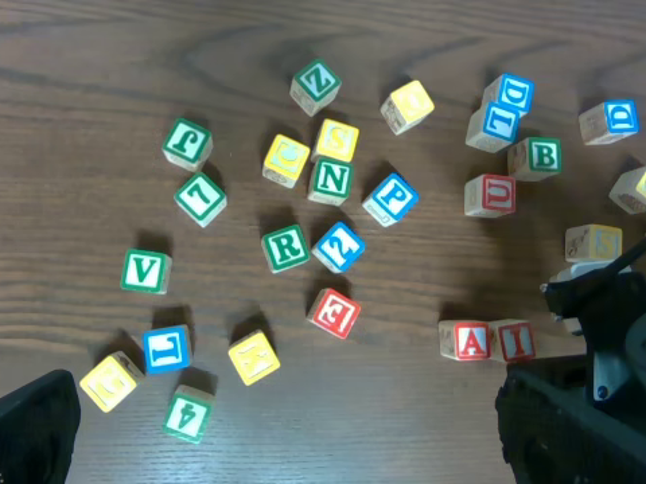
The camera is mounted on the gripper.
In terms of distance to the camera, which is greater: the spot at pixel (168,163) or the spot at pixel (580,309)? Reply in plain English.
The spot at pixel (168,163) is more distant.
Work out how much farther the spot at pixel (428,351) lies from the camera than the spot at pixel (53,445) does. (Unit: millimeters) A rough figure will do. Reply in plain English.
About 302 millimeters.
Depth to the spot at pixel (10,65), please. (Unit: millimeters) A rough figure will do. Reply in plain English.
Estimated at 348 millimeters.
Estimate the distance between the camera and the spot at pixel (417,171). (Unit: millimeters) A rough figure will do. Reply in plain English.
About 403 millimeters from the camera.
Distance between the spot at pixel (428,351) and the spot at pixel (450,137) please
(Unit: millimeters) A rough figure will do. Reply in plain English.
Around 194 millimeters, point to point.
